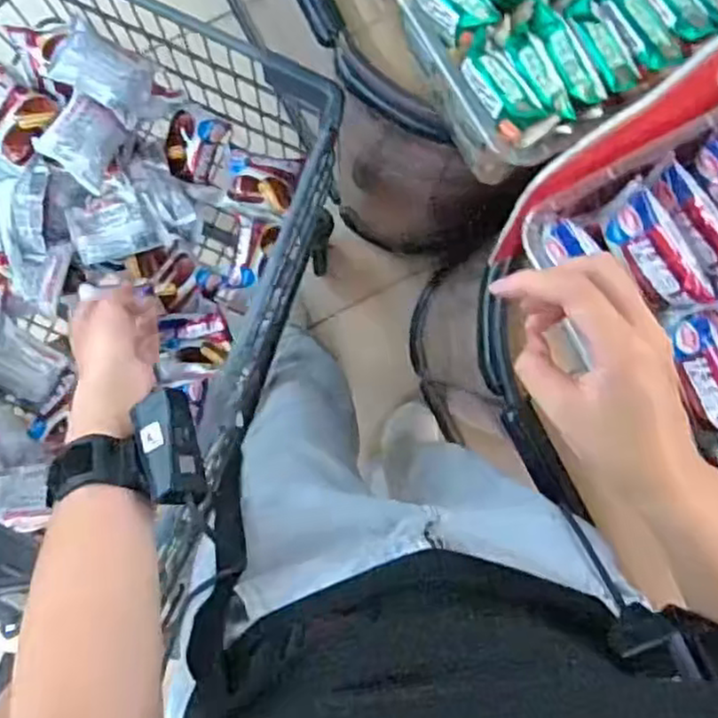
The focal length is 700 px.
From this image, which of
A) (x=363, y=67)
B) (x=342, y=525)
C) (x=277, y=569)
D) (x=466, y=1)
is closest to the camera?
(x=466, y=1)

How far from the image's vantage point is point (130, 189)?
77.6 centimetres

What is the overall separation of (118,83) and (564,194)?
0.495m

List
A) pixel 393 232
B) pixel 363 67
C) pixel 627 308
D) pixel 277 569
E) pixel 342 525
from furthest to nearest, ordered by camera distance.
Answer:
pixel 393 232 > pixel 363 67 > pixel 342 525 > pixel 277 569 > pixel 627 308

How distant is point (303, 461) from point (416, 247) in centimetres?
66.3

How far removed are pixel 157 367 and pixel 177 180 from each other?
215 millimetres

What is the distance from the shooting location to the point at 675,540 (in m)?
0.330

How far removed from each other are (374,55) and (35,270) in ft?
1.429

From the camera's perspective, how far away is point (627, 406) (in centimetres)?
31.9

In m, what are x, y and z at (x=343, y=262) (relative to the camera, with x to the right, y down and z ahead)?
(-0.029, -0.180, 1.277)

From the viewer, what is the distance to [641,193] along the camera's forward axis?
0.447 meters

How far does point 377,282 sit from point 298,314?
15.8cm

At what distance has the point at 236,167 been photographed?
805mm

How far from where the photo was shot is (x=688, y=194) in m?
0.468

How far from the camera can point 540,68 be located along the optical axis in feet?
1.344

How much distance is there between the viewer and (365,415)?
1321 mm

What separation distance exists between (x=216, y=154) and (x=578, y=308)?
2.020ft

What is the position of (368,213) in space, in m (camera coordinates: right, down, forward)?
(0.017, -0.259, 1.221)

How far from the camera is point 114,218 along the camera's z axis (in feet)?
2.548

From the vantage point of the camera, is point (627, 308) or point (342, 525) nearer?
point (627, 308)

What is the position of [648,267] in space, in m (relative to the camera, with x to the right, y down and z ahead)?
(0.193, -0.062, 0.458)

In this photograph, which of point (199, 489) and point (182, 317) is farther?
point (182, 317)

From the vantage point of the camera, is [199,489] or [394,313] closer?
[199,489]
